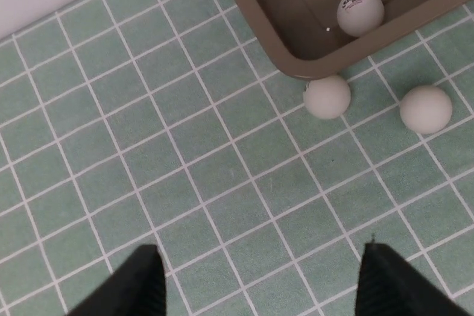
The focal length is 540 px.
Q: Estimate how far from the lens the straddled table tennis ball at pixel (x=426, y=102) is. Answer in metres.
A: 0.43
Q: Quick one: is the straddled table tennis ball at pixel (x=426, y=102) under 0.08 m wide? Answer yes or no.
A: Yes
